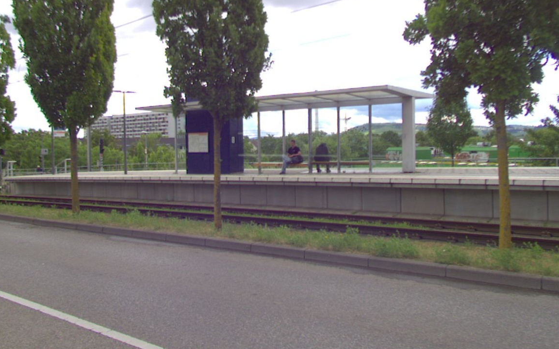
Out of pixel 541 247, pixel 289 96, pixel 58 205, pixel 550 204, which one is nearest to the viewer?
pixel 541 247

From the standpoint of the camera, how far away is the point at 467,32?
6474mm

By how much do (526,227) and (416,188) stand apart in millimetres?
2677

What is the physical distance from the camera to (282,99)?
52.4ft

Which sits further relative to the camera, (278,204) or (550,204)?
(278,204)

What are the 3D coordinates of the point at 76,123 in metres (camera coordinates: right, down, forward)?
(-5.59, -1.35, 12.94)

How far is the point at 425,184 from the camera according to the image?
12.9 meters

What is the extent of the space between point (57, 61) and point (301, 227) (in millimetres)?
7771

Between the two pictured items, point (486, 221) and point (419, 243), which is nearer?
point (419, 243)

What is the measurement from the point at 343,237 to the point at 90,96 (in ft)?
25.3

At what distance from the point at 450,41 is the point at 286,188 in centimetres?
964

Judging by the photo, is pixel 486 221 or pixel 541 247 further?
pixel 486 221

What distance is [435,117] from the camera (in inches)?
1075

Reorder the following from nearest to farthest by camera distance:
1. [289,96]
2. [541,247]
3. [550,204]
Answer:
[541,247] < [550,204] < [289,96]

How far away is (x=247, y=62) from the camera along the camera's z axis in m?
9.62

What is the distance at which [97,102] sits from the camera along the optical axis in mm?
13228

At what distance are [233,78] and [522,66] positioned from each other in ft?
17.1

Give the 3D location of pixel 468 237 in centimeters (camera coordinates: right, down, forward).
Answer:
(384, 125, 1030)

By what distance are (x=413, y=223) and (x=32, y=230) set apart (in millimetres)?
9392

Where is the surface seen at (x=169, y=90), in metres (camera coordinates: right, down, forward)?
(-2.22, -1.65, 9.58)

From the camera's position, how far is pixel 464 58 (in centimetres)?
652

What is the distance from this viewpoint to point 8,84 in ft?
54.5

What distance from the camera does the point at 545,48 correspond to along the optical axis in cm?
685
